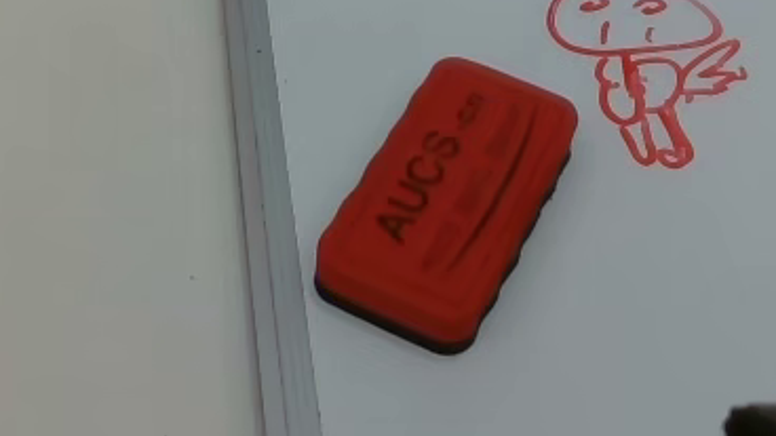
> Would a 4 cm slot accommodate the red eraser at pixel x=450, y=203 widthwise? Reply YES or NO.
NO
